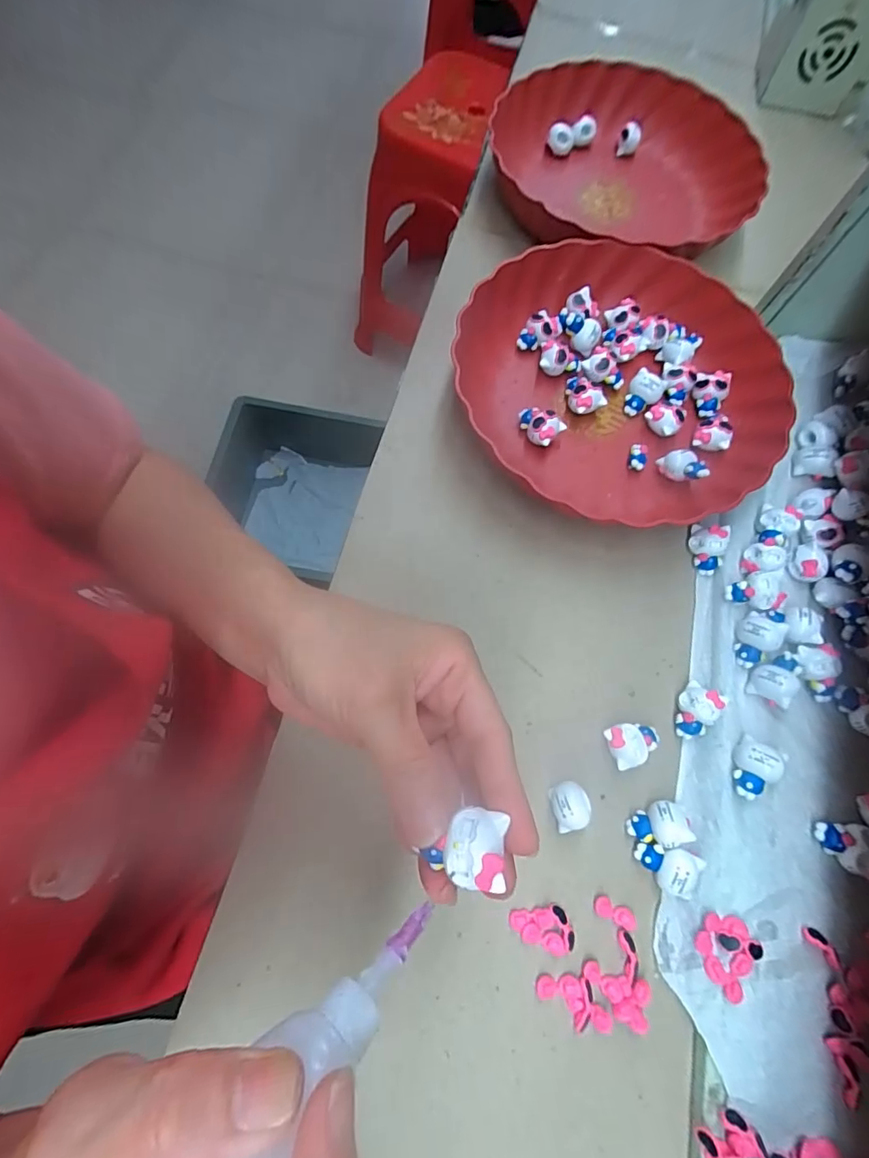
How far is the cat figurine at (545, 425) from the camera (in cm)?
38.9
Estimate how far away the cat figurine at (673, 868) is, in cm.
29.1
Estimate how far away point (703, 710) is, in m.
0.312
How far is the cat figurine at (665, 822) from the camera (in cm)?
29.7
